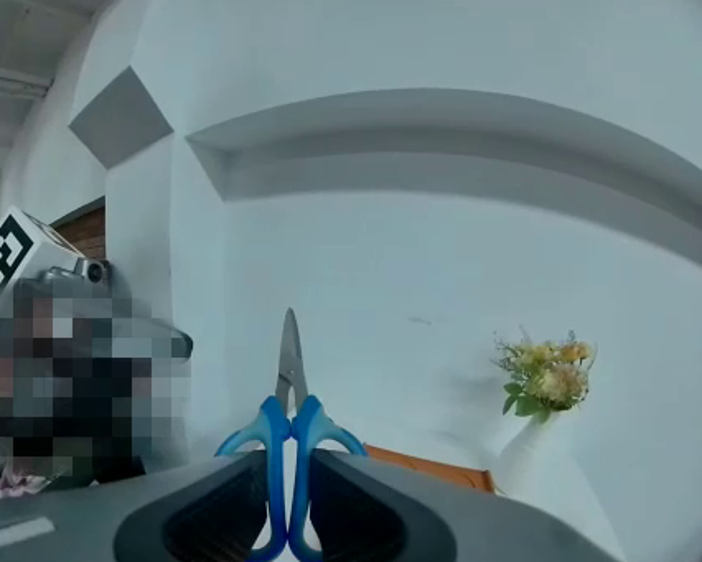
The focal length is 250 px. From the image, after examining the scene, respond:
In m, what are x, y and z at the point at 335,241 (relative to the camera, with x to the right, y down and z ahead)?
(-0.037, -0.098, 0.626)

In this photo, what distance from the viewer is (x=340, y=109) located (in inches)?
19.62

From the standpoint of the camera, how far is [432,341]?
583 mm

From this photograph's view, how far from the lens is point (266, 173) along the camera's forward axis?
2.162 ft

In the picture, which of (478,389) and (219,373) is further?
(219,373)

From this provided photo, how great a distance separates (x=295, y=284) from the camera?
0.655 metres

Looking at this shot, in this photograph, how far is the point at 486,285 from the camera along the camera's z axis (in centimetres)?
55.2

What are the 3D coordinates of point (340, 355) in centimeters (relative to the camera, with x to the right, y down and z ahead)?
(-2.5, 19.4, 63.6)

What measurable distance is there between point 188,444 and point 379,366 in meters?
0.630

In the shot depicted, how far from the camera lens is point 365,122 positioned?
0.554 metres

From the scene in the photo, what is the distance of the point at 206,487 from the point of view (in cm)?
5.3

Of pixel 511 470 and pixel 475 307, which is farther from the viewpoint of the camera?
pixel 475 307

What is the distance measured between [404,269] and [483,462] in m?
0.496

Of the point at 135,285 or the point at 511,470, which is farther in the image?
the point at 135,285

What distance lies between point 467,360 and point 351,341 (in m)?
0.284

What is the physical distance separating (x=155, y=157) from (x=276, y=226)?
38.7cm

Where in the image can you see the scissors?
(290, 394)

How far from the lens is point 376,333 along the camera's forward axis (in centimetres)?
61.3
